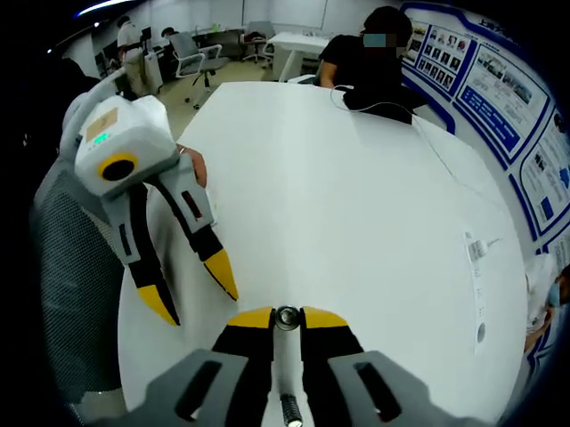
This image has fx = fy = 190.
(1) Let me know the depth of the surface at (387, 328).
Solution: about 174 millimeters
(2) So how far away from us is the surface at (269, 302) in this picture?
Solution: about 183 millimeters
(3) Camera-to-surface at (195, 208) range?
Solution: about 137 millimeters
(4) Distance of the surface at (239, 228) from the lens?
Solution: about 221 millimeters
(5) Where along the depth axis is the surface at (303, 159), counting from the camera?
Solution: about 288 millimeters
